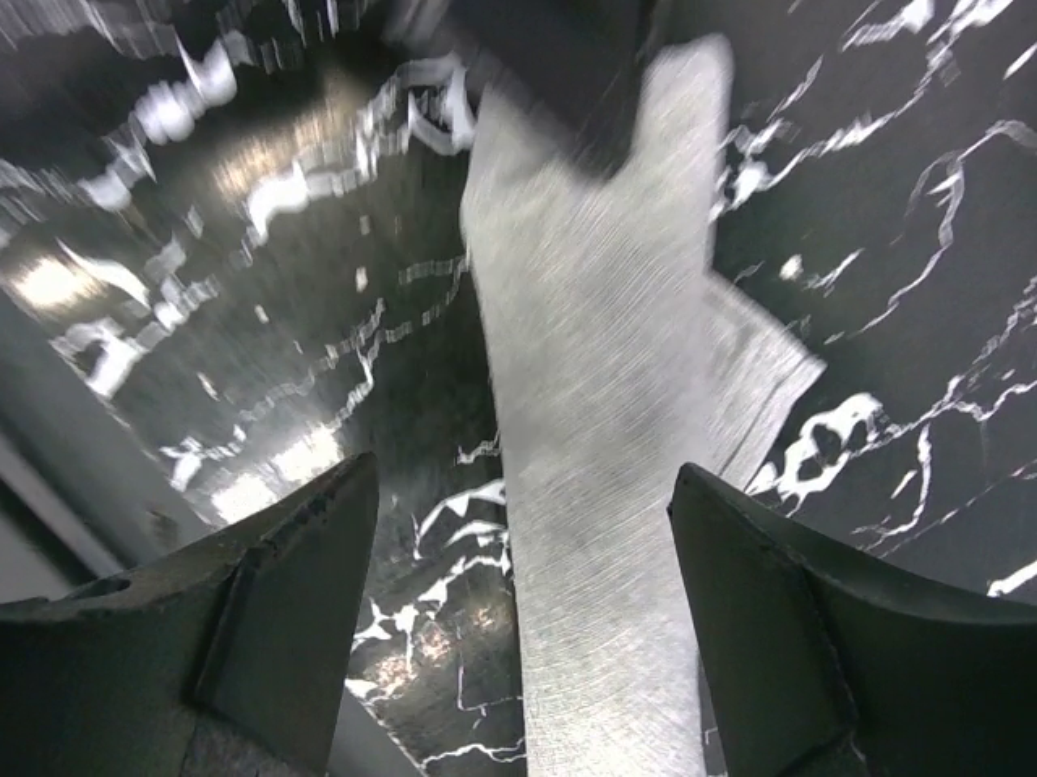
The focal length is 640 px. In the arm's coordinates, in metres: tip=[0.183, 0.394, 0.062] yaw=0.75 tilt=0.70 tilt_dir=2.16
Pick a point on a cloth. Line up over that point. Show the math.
Cloth: pixel (635, 368)
Spot straight below the gripper: (497, 428)
Gap right in the picture ≈ 0.042 m
Gap up in the picture ≈ 0.018 m
Picture right, in the arm's axes = (cos(yaw), sin(yaw)) = (cos(0.75), sin(0.75)) = (0.732, 0.682)
Picture up, in the arm's axes = (-sin(yaw), cos(yaw)) = (-0.682, 0.732)
Move = gap right · picture right + gap up · picture up = 0.042 · (0.732, 0.682) + 0.018 · (-0.682, 0.732) = (0.018, 0.042) m
New position = tip + move = (0.183, 0.394) + (0.018, 0.042) = (0.201, 0.436) m
Length of the move = √(0.018² + 0.042²) = 0.046 m
Lined up already (within 0.02 m)? 0.046 ≥ 0.02, so no
